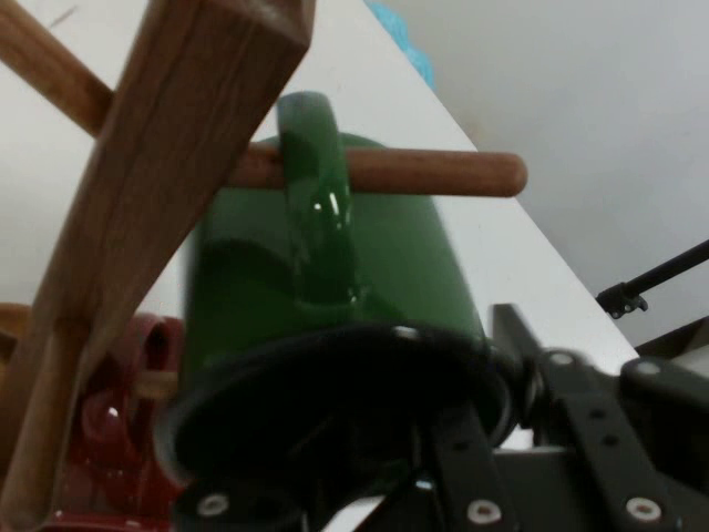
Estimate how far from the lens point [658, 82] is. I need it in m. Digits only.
0.915
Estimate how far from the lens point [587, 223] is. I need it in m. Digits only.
1.084
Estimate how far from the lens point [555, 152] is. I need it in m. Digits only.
1.049
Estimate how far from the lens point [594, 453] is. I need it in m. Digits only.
0.105
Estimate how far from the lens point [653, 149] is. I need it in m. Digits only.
0.966
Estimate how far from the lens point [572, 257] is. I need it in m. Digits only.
1.137
